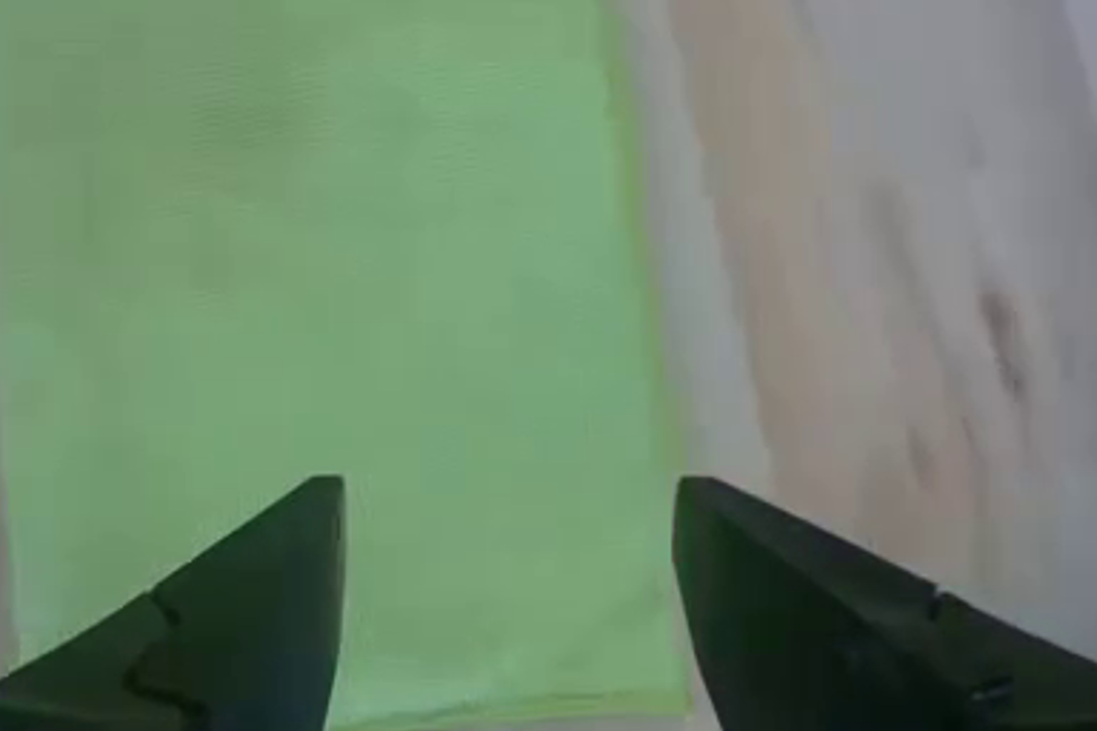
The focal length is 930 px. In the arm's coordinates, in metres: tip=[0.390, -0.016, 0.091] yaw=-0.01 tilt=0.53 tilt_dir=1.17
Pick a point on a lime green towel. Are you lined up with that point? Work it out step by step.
Lime green towel: at (301, 129)
Going straight down, the gripper lands at: (368, 488)
Gap right in the image: about -0.017 m
Gap up in the image: about 0.083 m
Image right, in the arm's axes = (cos(yaw), sin(yaw)) = (cos(-0.01), sin(-0.01)) = (1.000, -0.010)
Image up, in the arm's axes = (-sin(yaw), cos(yaw)) = (0.010, 1.000)
Move = gap right * image right + gap up * image up = -0.017 * (1.000, -0.010) + 0.083 * (0.010, 1.000) = (-0.016, 0.083) m
Target = tip + move = (0.390, -0.016) + (-0.016, 0.083) = (0.374, 0.067) m
Length of the move = sqrt((-0.016)^2 + 0.083^2) = 0.085 m
Lined up (within 0.02 m)? 0.085 >= 0.02, so no
